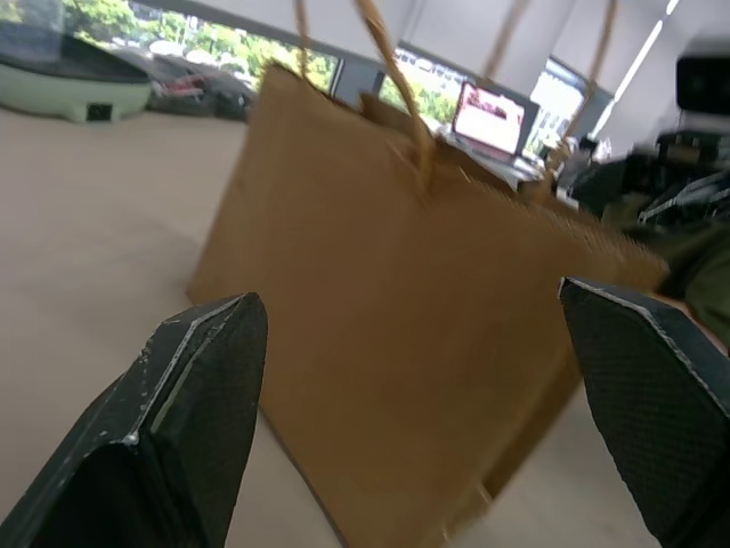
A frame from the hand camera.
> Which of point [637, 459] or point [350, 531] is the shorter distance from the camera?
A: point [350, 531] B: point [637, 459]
B
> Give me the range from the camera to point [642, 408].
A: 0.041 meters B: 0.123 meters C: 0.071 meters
C
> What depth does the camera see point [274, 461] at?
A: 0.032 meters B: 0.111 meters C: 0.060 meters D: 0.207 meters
D
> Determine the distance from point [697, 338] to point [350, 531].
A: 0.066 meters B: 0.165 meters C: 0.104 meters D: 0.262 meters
B
